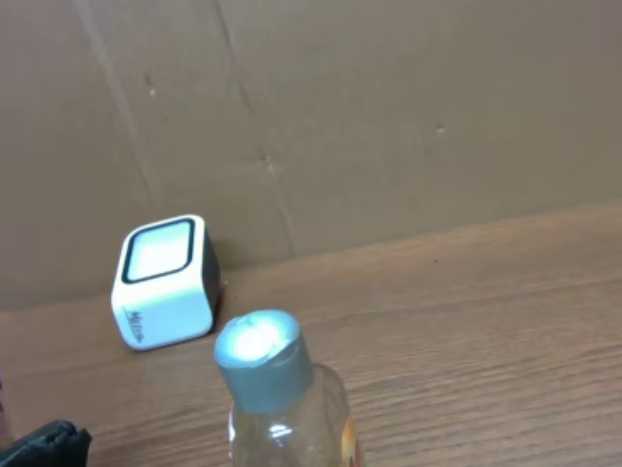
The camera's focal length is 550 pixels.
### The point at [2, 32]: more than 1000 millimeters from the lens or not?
No

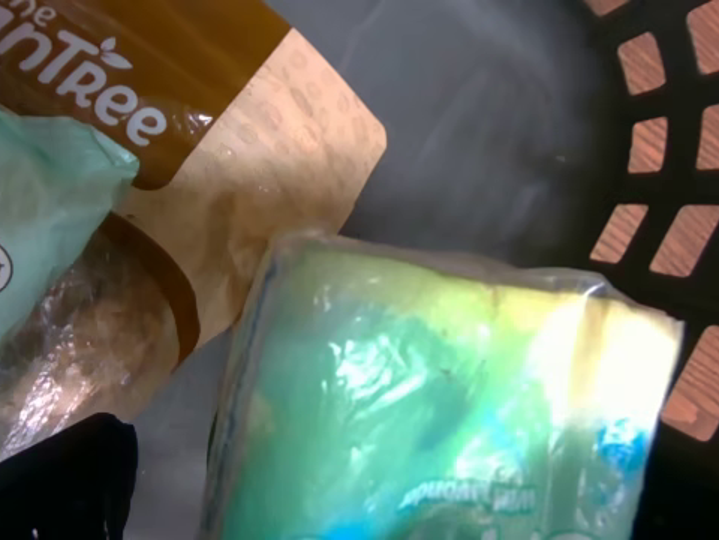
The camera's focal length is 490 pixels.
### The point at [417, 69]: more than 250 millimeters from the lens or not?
No

